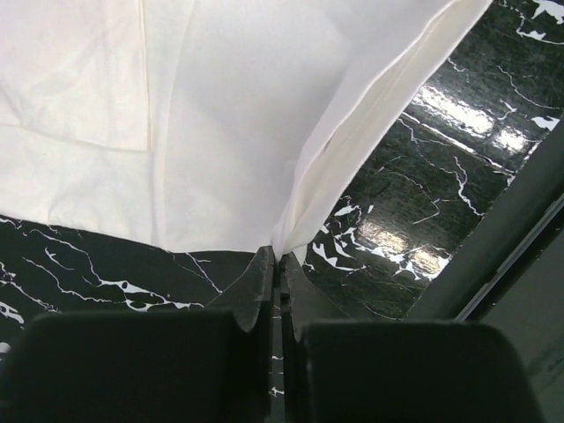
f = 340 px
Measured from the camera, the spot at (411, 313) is 0.246 m away.
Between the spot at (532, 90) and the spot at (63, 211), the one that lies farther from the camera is the spot at (63, 211).
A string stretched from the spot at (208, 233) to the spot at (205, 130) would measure 0.073 m.
